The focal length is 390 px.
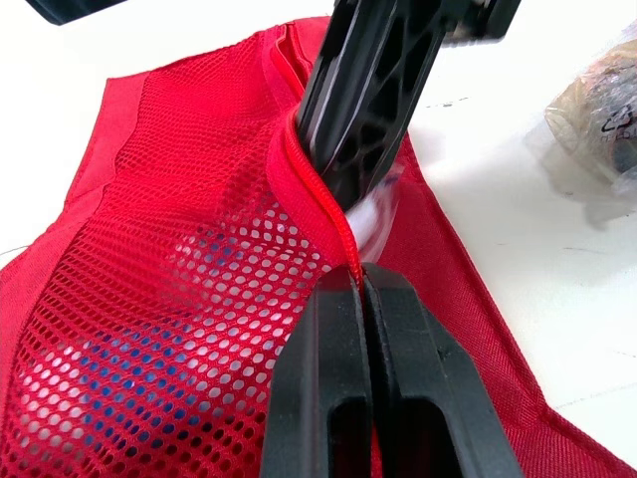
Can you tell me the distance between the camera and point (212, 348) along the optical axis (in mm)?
107

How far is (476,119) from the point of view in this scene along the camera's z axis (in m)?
0.178

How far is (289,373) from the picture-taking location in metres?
0.062

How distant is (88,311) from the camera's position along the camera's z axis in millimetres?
128

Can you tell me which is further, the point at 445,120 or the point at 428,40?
the point at 445,120

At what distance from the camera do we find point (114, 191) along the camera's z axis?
0.184 meters

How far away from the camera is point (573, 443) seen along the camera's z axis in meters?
0.095

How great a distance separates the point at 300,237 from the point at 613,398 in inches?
3.61

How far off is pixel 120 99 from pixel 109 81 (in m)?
0.048

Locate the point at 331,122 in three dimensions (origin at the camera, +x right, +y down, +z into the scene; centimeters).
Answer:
(0.2, -3.2, 10.3)

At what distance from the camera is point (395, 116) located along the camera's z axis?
10.4cm

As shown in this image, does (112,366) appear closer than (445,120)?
Yes

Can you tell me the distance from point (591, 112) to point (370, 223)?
9.2 centimetres

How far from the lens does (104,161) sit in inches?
8.29

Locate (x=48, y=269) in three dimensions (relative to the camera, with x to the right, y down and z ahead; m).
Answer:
(-0.106, 0.010, 0.149)

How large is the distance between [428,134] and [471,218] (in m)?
0.054

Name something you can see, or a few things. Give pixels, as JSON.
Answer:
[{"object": "clear little bottle", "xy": [377, 214]}]
